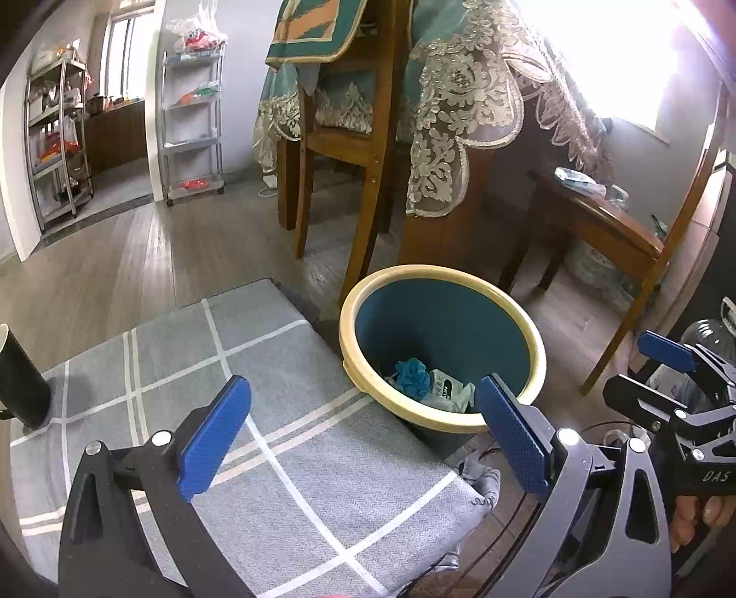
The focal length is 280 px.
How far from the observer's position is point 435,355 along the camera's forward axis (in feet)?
1.630

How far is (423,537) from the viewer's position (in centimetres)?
16.7

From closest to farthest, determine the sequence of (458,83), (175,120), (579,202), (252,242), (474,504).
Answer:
(474,504) < (458,83) < (579,202) < (252,242) < (175,120)

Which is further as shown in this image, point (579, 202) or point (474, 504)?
point (579, 202)

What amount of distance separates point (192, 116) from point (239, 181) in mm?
529

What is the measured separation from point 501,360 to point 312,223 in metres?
0.931

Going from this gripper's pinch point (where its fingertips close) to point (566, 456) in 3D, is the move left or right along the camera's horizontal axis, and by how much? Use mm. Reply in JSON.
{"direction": "right", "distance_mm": 56}

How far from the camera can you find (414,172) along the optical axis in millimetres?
436

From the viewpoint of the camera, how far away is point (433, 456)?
0.229 m

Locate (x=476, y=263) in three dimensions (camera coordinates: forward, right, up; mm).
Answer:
(999, 418, 143)

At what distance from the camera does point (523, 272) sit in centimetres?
100.8

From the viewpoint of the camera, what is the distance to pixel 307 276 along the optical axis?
825mm

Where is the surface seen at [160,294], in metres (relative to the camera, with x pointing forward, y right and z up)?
(0.681, -0.605, 0.020)

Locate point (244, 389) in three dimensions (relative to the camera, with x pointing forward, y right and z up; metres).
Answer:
(0.100, -0.048, -0.035)

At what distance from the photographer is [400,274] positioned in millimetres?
402

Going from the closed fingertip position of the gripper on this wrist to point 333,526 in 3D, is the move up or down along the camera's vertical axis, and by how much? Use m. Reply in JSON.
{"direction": "down", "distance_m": 0.144}

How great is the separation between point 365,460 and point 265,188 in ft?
4.933

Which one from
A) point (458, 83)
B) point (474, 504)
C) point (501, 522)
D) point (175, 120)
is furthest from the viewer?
point (175, 120)

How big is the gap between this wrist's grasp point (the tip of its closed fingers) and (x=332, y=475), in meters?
0.141

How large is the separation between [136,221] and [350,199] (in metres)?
1.132

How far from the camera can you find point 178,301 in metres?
0.671

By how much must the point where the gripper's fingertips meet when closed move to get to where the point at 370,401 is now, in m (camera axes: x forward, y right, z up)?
(0.140, 0.006, -0.065)

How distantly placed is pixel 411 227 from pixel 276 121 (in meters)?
0.626

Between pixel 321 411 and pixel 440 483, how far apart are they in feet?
0.433

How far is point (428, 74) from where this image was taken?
319 millimetres

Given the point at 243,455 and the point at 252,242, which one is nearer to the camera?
the point at 243,455

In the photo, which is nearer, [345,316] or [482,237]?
[345,316]
